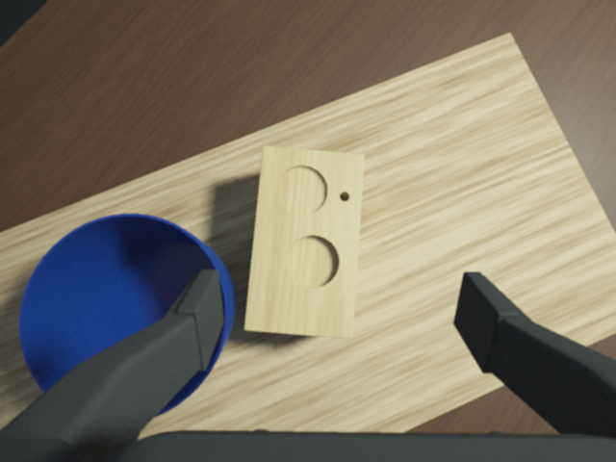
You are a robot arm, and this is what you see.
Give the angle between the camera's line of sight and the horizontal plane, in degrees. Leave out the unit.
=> 83
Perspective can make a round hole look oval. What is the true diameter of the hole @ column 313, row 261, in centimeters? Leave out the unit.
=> 4.0
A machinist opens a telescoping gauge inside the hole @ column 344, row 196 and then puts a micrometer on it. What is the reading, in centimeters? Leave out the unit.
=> 0.8
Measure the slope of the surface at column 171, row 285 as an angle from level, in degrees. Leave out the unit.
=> 0
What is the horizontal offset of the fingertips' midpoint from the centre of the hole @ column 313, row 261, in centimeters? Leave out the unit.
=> 1.7
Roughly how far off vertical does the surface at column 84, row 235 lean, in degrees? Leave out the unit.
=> 4
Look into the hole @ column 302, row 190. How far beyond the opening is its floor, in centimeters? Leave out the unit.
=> 0.4
